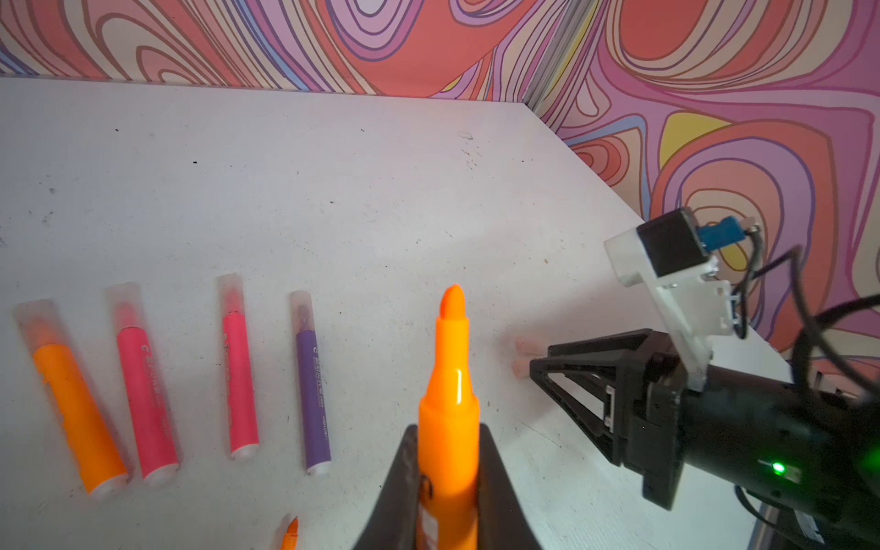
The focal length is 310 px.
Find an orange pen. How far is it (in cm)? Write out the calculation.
Location: (450, 405)
Edge pixels: (419, 417), (478, 418)
Size in the image = √((478 − 419)² + (418 − 417)²) = 59 px
True size ≈ 1.4 cm
Depth = focal length × true size / size in the image = 310 × 1.4 / 59 = 7.4 cm
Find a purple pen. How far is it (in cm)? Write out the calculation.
Location: (316, 436)
Edge pixels: (302, 291), (319, 474)
Size in the image = √((319 − 302)² + (474 − 291)²) = 184 px
True size ≈ 13.6 cm
Depth = focal length × true size / size in the image = 310 × 13.6 / 184 = 22.9 cm
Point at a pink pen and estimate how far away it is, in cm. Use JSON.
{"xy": [157, 453], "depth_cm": 18.0}
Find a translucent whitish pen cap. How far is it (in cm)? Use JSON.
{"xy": [300, 299], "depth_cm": 27.3}
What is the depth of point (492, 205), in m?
0.466
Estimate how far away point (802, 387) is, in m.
0.151
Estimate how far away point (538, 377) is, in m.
0.247
